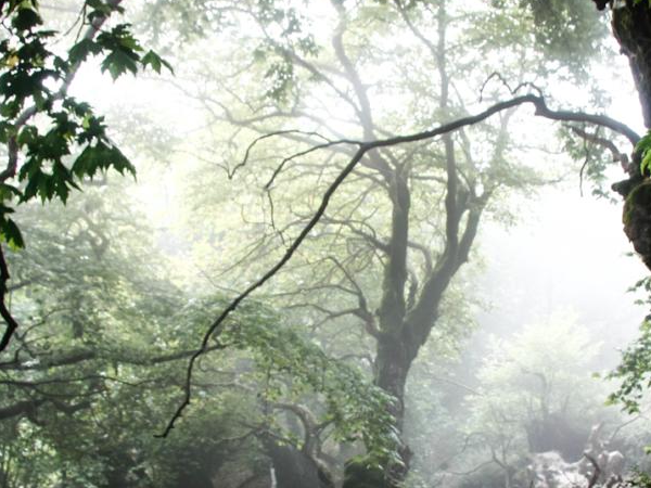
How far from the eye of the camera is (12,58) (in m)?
3.27

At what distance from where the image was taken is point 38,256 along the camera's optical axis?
11813mm

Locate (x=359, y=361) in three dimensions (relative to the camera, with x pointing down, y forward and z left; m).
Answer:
(4.67, 23.08, -1.39)

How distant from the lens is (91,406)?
12427 millimetres

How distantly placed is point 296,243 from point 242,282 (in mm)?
13791

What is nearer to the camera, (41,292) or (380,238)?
(41,292)

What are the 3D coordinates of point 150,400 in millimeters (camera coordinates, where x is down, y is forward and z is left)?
(3196, 12242, 3496)

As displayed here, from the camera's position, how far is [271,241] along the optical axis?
1527 centimetres

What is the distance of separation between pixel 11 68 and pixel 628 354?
757 cm

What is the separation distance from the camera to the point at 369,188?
1533 centimetres

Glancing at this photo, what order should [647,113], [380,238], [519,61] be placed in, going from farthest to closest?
[380,238], [519,61], [647,113]

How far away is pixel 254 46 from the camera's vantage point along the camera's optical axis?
14.5 metres

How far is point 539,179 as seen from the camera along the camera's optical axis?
1582 centimetres

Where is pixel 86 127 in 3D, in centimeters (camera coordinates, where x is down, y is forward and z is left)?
(-58, 321, 119)

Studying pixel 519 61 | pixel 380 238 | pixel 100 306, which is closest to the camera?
pixel 100 306

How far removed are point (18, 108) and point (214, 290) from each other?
15050 millimetres

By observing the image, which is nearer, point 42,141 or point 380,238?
point 42,141

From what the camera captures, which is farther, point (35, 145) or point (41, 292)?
point (41, 292)

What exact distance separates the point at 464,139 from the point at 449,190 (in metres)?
1.88

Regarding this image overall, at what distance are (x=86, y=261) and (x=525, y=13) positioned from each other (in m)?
10.0

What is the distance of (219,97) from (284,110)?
1922 millimetres

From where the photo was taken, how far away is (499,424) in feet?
91.8

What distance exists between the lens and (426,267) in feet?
51.7
